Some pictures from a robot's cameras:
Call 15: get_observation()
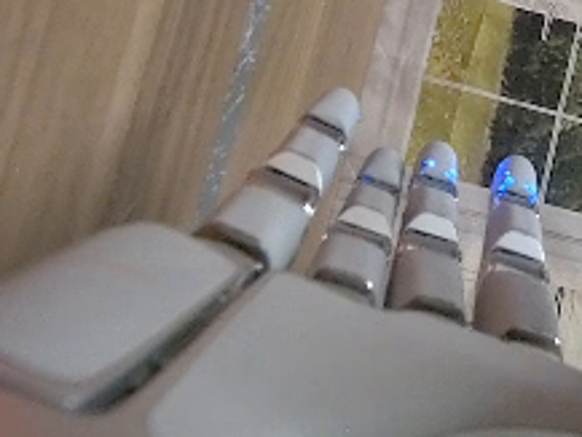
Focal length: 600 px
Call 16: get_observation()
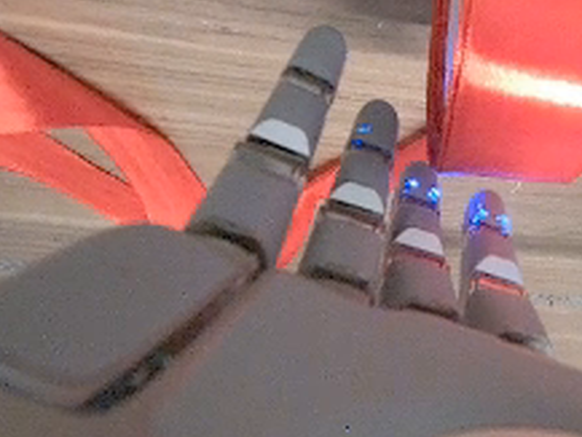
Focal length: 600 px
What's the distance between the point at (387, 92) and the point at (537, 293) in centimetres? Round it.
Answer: 27
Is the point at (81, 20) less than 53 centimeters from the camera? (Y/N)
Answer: Y
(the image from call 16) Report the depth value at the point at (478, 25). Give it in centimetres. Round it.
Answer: 13
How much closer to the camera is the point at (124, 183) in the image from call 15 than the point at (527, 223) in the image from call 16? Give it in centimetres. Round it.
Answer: 14
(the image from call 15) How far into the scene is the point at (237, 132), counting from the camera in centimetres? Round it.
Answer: 30
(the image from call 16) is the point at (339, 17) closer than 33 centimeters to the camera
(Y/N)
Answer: Y
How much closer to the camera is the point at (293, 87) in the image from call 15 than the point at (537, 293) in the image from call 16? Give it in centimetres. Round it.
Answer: 11
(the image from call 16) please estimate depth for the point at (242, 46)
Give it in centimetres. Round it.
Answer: 27
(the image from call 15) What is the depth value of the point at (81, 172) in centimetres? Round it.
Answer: 20
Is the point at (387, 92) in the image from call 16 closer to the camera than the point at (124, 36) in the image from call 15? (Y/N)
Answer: N
